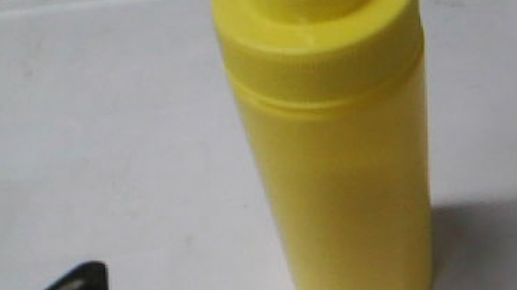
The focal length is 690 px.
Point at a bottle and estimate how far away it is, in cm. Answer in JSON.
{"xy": [314, 3], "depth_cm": 18.1}
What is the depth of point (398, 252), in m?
0.252
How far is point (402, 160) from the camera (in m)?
0.218
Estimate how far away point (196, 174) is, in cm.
37.0
